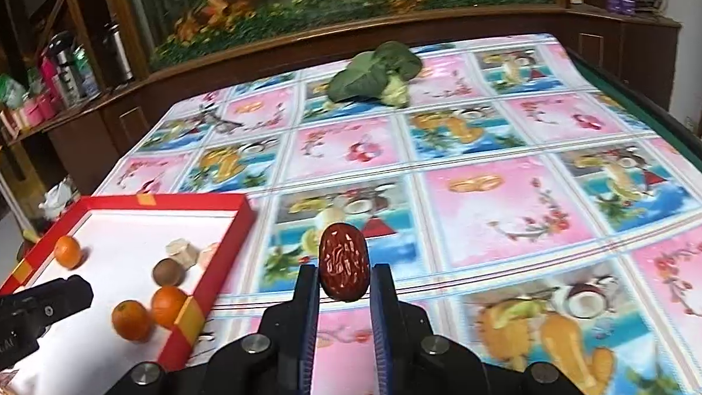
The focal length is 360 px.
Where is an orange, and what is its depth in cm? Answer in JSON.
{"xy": [132, 321], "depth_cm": 20.9}
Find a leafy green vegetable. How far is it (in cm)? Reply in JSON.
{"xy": [392, 54], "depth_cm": 47.3}
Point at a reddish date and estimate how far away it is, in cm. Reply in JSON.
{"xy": [343, 249], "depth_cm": 11.9}
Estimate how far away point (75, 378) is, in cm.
18.5
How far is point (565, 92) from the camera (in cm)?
43.2
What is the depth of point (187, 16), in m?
1.228
